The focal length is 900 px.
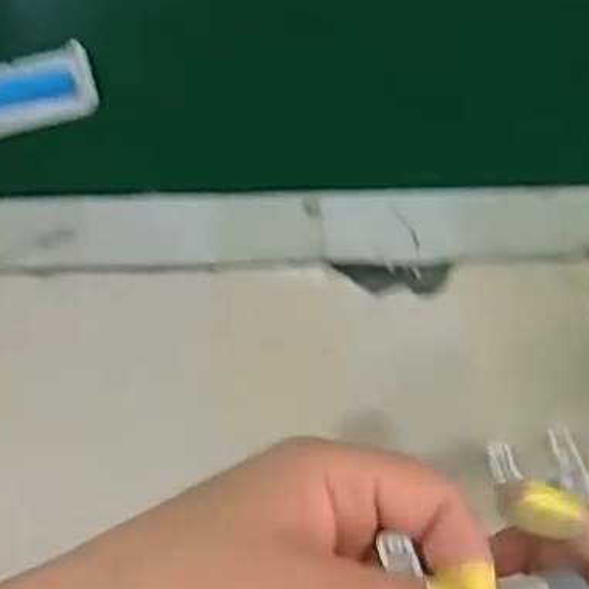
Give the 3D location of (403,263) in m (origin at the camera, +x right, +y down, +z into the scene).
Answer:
(0.056, -0.015, 0.463)

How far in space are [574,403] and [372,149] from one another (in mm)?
346

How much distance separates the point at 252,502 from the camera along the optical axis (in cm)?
22.5

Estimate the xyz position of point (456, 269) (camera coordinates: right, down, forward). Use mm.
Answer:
(82, -12, 458)

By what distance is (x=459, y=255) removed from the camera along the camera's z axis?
462 millimetres

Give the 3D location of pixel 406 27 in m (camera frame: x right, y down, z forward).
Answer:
(0.084, -0.194, 0.690)

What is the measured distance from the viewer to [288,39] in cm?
72.2

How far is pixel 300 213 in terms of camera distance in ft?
1.573

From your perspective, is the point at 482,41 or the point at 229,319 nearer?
the point at 229,319

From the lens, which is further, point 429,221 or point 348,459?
point 429,221

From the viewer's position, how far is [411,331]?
1.464 ft

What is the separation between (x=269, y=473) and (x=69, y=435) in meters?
0.215

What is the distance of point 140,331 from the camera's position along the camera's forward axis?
44.4cm

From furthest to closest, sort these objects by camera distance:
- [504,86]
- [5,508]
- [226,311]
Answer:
1. [504,86]
2. [226,311]
3. [5,508]

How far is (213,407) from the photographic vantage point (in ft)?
1.412

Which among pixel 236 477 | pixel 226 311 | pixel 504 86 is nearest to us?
pixel 236 477

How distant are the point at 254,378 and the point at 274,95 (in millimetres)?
366

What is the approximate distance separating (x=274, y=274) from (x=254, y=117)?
324 millimetres

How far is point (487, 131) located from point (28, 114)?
0.324m

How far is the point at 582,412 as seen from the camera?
1.363ft

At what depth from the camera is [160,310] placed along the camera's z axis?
45.0 cm

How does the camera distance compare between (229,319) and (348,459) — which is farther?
(229,319)

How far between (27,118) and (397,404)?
25.0 cm
